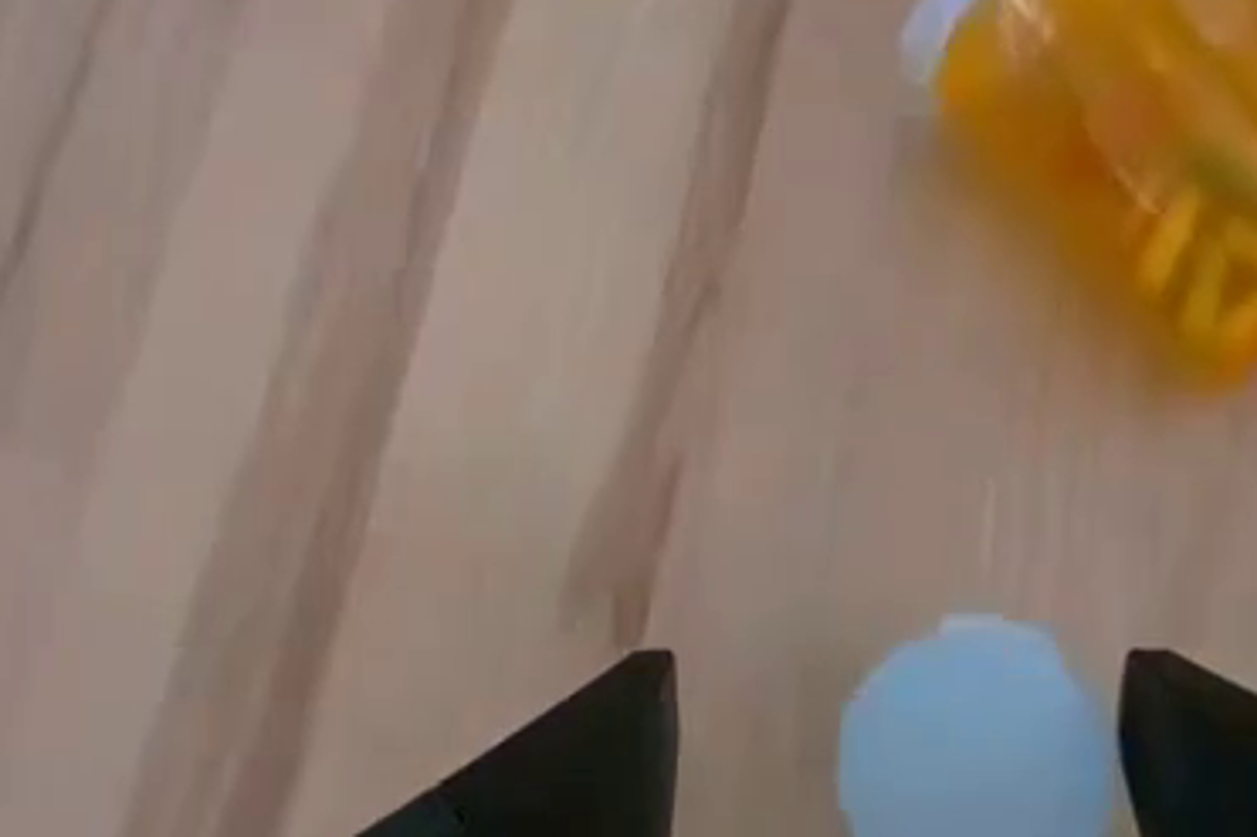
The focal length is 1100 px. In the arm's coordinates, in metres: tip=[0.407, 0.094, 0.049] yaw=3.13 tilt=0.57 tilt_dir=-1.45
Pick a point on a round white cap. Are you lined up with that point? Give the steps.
Round white cap: at (977, 764)
Where the gripper would land: (895, 690)
Error right in the image ≈ 0.007 m
Error up in the image ≈ -0.007 m
Image right, in the arm's axes = (cos(yaw), sin(yaw)) = (cos(3.13), sin(3.13)) = (-1.000, 0.012)
Image up, in the arm's axes = (-sin(yaw), cos(yaw)) = (-0.012, -1.000)
Move = error right · image right + error up · image up = 0.007 · (-1.000, 0.012) + (-0.007) · (-0.012, -1.000) = (-0.007, 0.007) m
Target = tip + move = (0.407, 0.094) + (-0.007, 0.007) = (0.400, 0.101) m
Distance to move = √((-0.007)² + 0.007²) = 0.010 m
Lined up (within 0.02 m)? 0.010 < 0.02, so yes
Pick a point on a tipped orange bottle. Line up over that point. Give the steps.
Tipped orange bottle: at (1184, 113)
Where the gripper would land: (895, 690)
Error right in the image ≈ 0.039 m
Error up in the image ≈ 0.074 m
Image right, in the arm's axes = (cos(yaw), sin(yaw)) = (cos(3.13), sin(3.13)) = (-1.000, 0.012)
Image up, in the arm's axes = (-sin(yaw), cos(yaw)) = (-0.012, -1.000)
Move = error right · image right + error up · image up = 0.039 · (-1.000, 0.012) + 0.074 · (-0.012, -1.000) = (-0.040, -0.074) m
Target = tip + move = (0.407, 0.094) + (-0.040, -0.074) = (0.367, 0.020) m
Distance to move = √((-0.040)² + (-0.074)²) = 0.084 m
Already lined up (within 0.02 m)? 0.084 ≥ 0.02, so no
